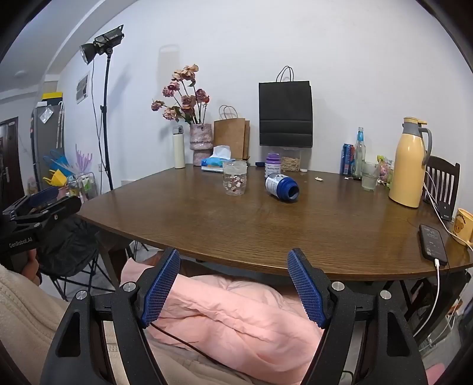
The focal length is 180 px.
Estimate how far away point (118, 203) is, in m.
0.467
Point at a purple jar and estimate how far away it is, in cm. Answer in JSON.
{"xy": [273, 159], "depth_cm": 64.7}
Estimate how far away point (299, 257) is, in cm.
9.8
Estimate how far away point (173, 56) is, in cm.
89.3
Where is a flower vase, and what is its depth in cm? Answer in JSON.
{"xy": [201, 133], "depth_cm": 91.5}
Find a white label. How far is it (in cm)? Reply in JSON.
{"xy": [271, 182], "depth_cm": 48.0}
